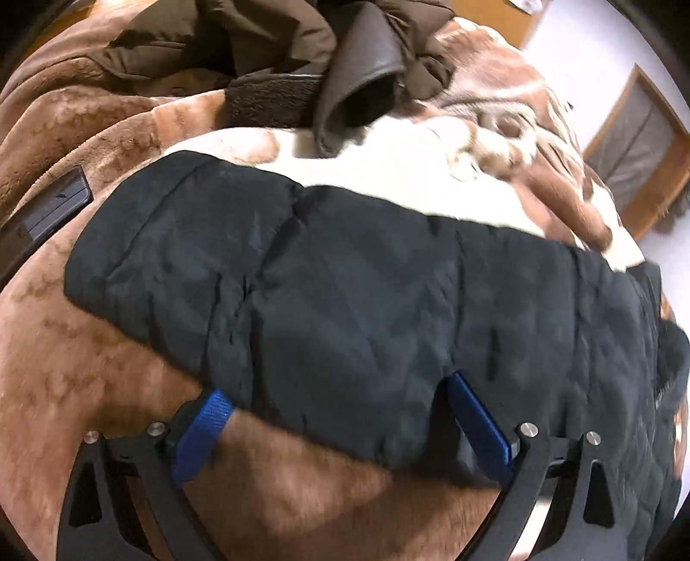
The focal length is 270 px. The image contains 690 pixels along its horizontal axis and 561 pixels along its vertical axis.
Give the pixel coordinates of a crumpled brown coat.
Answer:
(258, 39)

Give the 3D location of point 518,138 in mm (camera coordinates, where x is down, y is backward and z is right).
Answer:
(-237, -280, 266)

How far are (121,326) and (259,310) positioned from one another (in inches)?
2.66

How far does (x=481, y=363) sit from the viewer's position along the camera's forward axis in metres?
0.101

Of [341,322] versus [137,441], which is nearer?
[137,441]

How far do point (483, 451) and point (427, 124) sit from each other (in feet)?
0.852

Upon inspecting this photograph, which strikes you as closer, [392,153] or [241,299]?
[241,299]

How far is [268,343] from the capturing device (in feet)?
0.306

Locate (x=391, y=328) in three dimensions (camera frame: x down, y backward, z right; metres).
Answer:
(0.012, -0.102, 0.020)

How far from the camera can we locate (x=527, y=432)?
62mm

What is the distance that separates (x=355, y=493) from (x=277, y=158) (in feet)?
0.646

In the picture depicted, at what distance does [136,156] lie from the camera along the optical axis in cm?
14.2

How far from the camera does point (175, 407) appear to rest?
81mm

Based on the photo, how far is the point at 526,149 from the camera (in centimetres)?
28.3

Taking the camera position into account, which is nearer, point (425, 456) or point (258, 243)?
point (425, 456)

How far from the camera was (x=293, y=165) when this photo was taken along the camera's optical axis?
161mm

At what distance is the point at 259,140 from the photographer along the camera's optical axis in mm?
166

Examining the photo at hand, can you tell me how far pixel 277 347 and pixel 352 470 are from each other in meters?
0.057
